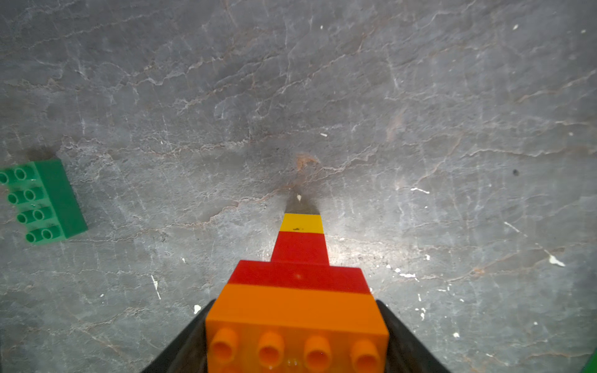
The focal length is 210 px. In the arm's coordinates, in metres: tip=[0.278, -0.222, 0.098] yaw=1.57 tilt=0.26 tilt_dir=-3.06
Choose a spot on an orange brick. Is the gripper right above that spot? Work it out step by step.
Orange brick: at (297, 350)
Going straight down, the gripper lands at: (296, 307)
Gap right in the picture: about 0.001 m
Gap up in the picture: about 0.005 m (as if seen from straight overhead; perspective puts the point's pixel below the landing spot)
Picture right, in the arm's axes = (cos(yaw), sin(yaw)) = (cos(1.57), sin(1.57)) = (0.001, 1.000)
Picture up, in the arm's axes = (-sin(yaw), cos(yaw)) = (-1.000, 0.001)
Move = gap right * picture right + gap up * picture up = 0.001 * (0.001, 1.000) + 0.005 * (-1.000, 0.001) = (-0.005, 0.001) m
Goal = tip + move = (0.278, -0.222) + (-0.005, 0.001) = (0.273, -0.221) m
Length of the move = sqrt((-0.005)^2 + 0.001^2) = 0.005 m
Lined up (within 0.02 m)? 0.005 < 0.02, so yes
